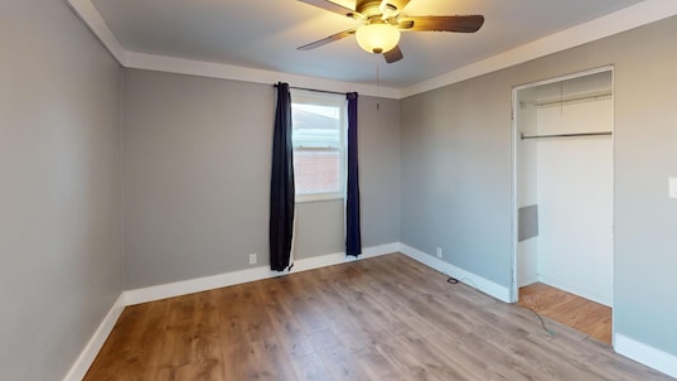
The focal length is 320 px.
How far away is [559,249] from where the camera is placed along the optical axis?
3.34 metres

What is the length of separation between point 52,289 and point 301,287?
2.21 metres

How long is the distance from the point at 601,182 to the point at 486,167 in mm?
1100

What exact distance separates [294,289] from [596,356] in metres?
2.75

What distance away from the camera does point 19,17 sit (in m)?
1.51

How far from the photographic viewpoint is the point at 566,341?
2.34 meters

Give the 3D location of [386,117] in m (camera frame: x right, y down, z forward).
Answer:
(0.73, -1.07, 4.59)

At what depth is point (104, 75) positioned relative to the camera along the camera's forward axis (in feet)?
8.87

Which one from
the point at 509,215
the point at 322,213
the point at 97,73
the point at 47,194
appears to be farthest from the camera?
the point at 322,213

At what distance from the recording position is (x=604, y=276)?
2.93 meters

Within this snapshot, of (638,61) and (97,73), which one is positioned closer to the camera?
(638,61)

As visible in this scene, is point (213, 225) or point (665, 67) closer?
point (665, 67)

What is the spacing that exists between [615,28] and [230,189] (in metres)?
3.79

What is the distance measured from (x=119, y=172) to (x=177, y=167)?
49 cm

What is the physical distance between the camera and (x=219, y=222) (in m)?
3.67

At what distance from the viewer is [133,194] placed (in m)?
3.32

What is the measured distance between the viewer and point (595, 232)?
3013 millimetres

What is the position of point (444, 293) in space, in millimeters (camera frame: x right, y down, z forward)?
(1154, 1103, 3315)

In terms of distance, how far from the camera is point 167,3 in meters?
2.23

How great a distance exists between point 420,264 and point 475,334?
1736 mm

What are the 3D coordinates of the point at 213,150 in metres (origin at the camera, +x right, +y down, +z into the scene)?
(-1.35, -0.44, 3.61)

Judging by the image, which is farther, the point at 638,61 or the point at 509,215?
the point at 509,215

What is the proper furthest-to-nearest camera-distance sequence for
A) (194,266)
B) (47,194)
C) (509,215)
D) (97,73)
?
(194,266)
(509,215)
(97,73)
(47,194)
